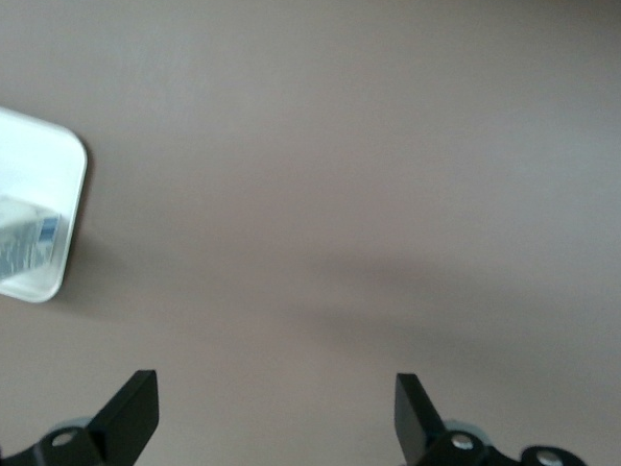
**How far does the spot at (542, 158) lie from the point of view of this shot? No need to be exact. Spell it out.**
nineteen inches

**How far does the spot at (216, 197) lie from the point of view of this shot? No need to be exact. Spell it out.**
nineteen inches

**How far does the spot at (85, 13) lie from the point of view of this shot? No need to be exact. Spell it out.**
eighteen inches

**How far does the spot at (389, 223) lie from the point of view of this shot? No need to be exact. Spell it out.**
nineteen inches

